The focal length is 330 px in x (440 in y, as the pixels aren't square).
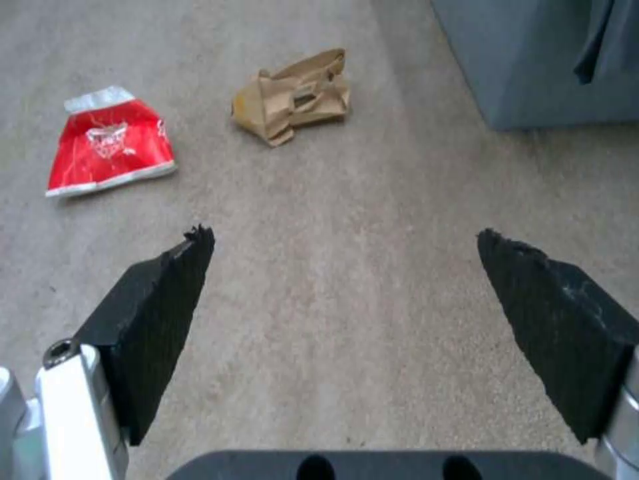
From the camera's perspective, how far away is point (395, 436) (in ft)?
0.96

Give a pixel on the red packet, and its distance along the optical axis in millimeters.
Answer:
[110, 141], 426 millimeters

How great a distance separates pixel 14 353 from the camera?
33.4 cm

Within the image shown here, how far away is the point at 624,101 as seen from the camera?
1.463ft

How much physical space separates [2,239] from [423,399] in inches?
20.33

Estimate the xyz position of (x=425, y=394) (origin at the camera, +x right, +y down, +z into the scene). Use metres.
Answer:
(0.100, 0.109, 0.309)

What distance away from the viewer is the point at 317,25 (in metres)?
0.63

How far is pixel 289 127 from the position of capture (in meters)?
0.47

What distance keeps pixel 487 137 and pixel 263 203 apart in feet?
1.08

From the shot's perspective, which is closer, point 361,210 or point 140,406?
point 140,406

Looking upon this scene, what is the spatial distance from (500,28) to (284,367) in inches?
16.57

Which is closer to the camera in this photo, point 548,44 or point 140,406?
point 140,406

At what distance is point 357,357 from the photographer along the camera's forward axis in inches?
12.84

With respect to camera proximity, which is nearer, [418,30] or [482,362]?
[482,362]

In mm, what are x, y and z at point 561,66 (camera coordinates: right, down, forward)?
(295, -162, 395)

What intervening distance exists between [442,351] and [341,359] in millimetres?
103

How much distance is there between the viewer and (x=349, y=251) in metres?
0.38

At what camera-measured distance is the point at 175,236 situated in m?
0.40
